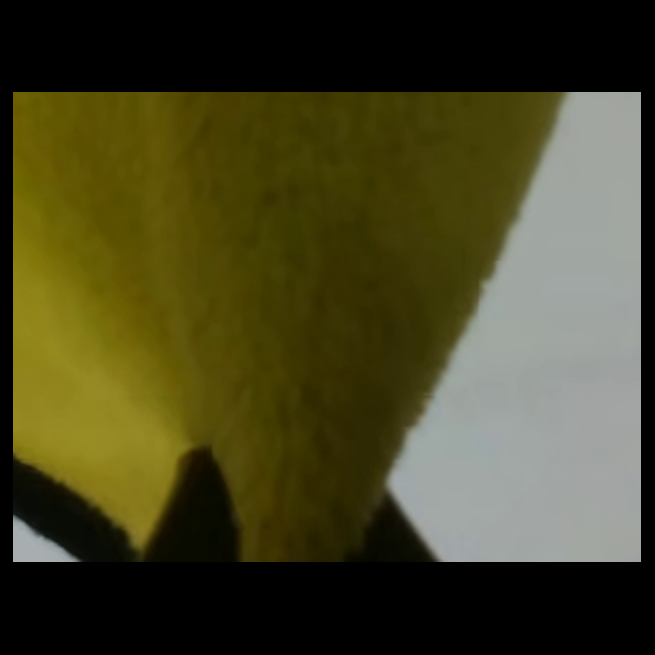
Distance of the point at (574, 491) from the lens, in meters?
0.255 m or so.
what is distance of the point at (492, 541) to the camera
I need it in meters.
Roughly 0.260 m.
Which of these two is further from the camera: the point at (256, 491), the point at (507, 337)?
That would be the point at (507, 337).
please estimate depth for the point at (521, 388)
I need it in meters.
Close to 0.246 m.
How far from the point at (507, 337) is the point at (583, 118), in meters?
About 0.043 m apart.
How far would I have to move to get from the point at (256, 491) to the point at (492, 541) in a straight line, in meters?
They're about 0.161 m apart.
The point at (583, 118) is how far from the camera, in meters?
0.224 m from the camera.
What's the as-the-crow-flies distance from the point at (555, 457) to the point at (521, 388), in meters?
Estimated: 0.016 m.
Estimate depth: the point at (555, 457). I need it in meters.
Close to 0.252 m.
